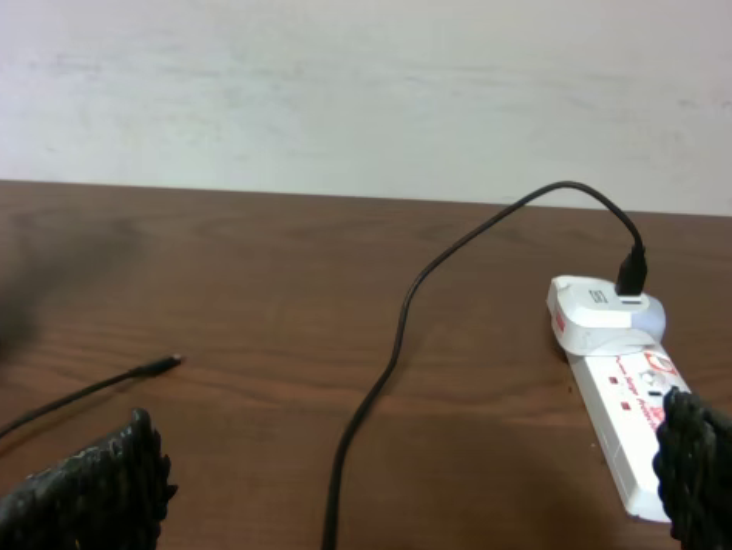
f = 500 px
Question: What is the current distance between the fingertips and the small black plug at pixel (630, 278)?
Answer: Approximately 28.8 centimeters

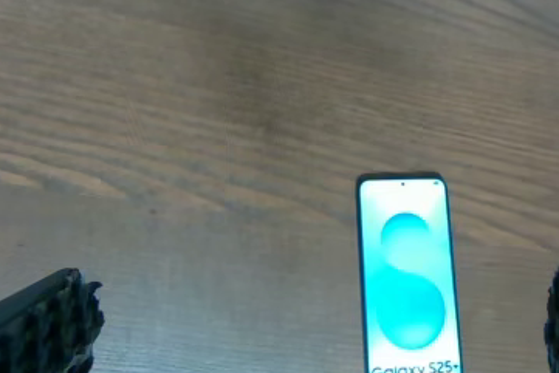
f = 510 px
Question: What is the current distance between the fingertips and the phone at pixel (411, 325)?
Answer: Approximately 31.5 centimeters

